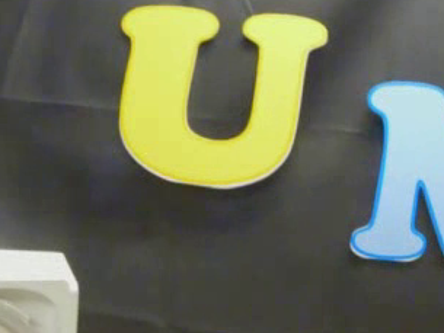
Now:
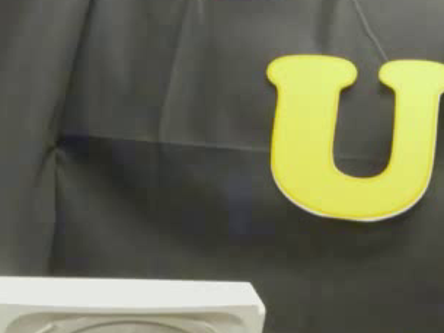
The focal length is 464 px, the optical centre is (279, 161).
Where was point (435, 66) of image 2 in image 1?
[305, 21]
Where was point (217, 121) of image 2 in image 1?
[65, 75]
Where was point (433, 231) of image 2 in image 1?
[295, 202]
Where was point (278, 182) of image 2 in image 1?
[126, 143]
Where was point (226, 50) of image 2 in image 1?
[82, 0]
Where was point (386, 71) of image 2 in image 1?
[251, 25]
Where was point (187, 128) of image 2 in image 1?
[32, 83]
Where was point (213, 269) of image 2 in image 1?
[56, 242]
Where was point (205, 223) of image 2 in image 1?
[48, 190]
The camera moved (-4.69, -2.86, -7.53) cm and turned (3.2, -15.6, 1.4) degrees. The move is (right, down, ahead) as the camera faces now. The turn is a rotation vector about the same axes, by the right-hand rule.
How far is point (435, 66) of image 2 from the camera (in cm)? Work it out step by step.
In image 1: (305, 21)
Lens distortion: too large to triangulate
Estimated depth ~ 81.1 cm
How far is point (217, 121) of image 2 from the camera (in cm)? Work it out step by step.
In image 1: (65, 75)
Lens distortion: too large to triangulate
Estimated depth ~ 93.8 cm
